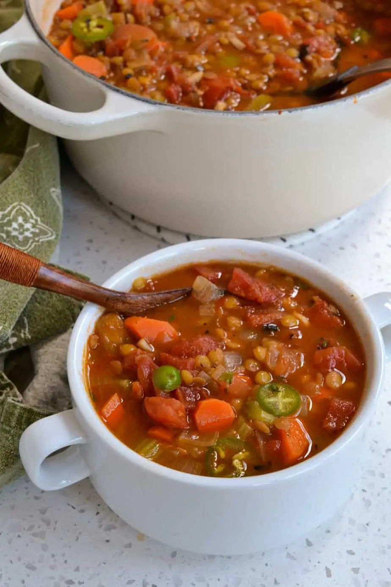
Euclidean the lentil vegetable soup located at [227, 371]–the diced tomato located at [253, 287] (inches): 1.7
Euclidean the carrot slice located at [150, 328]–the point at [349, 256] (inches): 5.6
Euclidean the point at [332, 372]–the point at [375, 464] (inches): 2.2
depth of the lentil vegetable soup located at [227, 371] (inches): 16.4
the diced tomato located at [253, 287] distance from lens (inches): 17.4
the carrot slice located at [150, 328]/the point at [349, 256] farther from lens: point at [349, 256]
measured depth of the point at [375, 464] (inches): 17.7
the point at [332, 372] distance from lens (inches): 16.4
